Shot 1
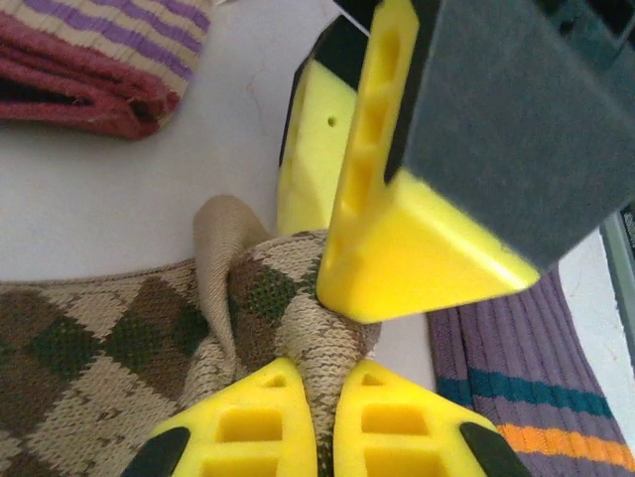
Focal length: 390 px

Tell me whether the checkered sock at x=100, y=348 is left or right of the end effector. Left
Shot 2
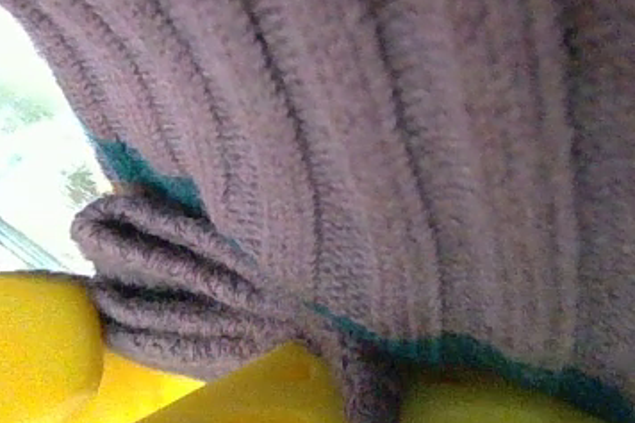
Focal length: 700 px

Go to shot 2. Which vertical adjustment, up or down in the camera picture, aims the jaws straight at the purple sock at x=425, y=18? Up
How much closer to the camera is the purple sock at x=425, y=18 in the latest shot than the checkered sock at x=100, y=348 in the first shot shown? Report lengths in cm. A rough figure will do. 4 centimetres
